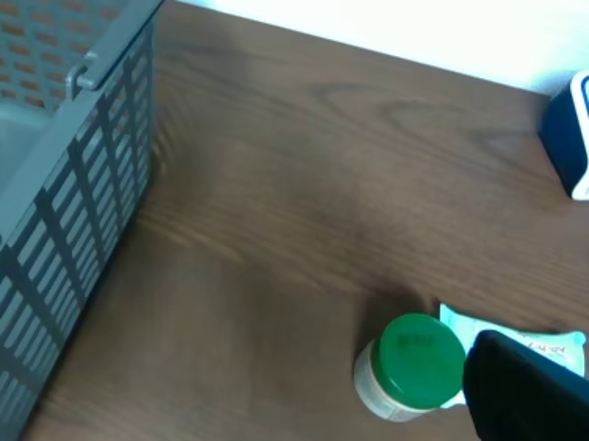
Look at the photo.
gripper to the green-lidded jar: go left or go right?
Answer: right
how far forward along the approach axis is the green-lidded jar relative to the finger tips
Measure in centimeters. Leave out the unit.
Answer: 20.4
